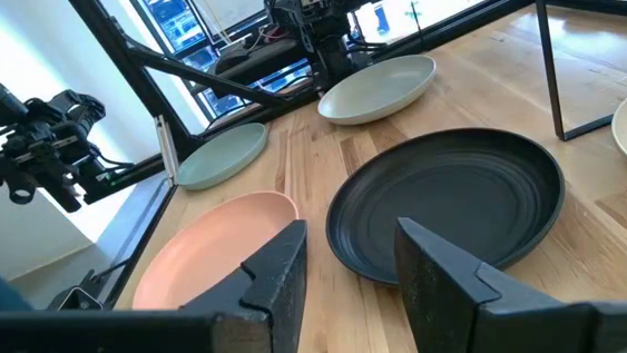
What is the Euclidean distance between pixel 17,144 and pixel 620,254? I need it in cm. My estimate is 87.9 cm.
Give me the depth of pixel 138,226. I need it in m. Maybe 2.966 m.
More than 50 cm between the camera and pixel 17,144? yes
